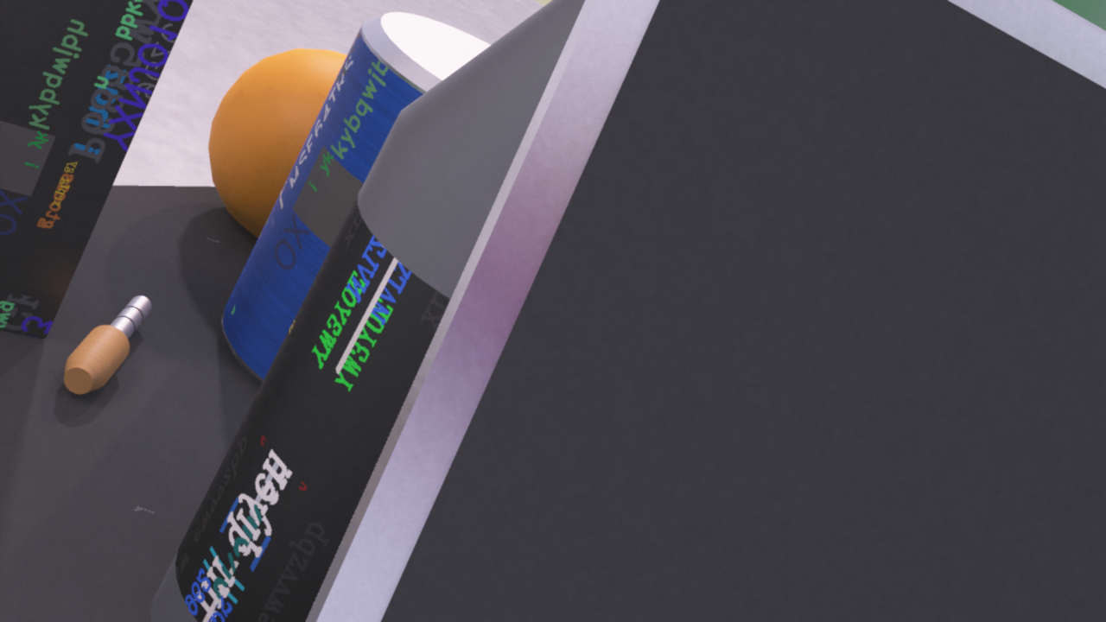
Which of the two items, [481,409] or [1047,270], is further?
[1047,270]

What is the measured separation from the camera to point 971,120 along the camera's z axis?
24.2 centimetres

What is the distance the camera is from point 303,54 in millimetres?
512

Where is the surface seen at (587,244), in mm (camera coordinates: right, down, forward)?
(5, -10, 228)

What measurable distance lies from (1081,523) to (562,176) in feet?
0.353

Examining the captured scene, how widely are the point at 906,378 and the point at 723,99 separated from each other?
0.055 meters

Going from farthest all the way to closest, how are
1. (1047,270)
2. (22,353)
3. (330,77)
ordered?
1. (330,77)
2. (22,353)
3. (1047,270)

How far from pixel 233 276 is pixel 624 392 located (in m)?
0.292

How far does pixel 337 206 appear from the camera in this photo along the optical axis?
420 mm

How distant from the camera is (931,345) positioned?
244 mm

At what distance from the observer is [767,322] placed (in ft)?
0.775

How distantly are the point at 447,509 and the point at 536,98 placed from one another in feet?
0.284

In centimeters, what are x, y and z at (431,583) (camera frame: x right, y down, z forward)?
(-1.8, 4.1, 22.6)

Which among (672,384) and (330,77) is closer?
(672,384)

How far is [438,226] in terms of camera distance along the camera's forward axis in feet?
0.911

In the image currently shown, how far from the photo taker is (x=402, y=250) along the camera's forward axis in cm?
28.2

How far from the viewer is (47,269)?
1.302 ft
